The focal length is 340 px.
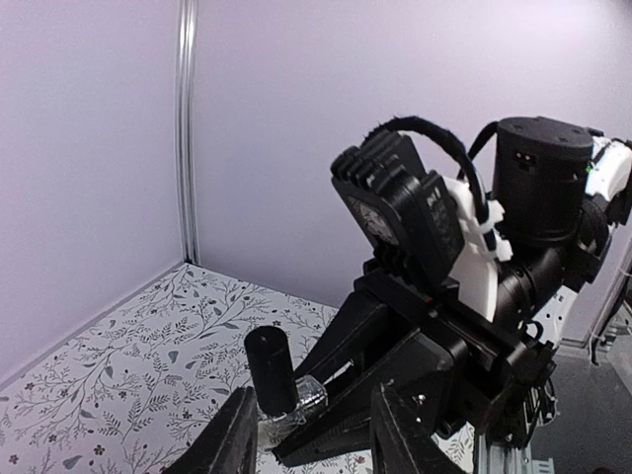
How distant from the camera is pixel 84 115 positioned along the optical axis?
48.9cm

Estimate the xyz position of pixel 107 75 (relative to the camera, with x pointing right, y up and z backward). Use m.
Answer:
(-0.390, 0.297, -0.509)

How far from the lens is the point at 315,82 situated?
0.604 meters

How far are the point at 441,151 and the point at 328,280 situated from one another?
0.367 m

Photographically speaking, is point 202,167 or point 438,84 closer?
point 438,84

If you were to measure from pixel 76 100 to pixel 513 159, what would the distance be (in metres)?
0.640

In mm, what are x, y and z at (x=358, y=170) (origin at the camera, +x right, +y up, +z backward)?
(14, 19, -102)

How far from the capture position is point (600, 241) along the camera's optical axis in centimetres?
18.0

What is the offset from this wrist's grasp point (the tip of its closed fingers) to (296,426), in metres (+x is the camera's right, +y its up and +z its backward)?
(-0.007, -0.026, -0.027)

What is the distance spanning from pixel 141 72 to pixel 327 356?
2.269 feet

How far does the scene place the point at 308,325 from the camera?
636 mm

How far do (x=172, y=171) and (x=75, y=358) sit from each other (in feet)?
1.564

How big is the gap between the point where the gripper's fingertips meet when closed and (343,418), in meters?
0.033

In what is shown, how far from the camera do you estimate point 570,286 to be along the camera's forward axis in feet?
0.627

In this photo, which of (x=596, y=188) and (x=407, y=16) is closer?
(x=596, y=188)

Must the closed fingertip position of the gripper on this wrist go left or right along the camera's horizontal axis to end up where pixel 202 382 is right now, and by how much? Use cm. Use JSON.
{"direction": "left", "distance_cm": 17.3}

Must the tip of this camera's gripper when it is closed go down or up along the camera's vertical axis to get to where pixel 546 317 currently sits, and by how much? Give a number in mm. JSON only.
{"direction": "down", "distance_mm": 64}

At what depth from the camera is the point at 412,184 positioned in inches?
3.64

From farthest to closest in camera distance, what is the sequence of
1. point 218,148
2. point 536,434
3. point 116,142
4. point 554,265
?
point 218,148, point 116,142, point 536,434, point 554,265

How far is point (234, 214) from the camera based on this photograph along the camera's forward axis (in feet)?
2.543

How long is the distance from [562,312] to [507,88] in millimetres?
379

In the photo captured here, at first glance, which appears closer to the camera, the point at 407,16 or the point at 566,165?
the point at 566,165

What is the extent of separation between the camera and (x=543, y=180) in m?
0.137

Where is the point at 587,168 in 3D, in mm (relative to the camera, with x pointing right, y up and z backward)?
(142, 33, -132)

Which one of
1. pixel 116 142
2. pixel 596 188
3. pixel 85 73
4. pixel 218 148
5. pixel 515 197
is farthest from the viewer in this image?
pixel 218 148

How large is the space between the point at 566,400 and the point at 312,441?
1.967ft

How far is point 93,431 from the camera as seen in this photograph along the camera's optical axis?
34.9 cm
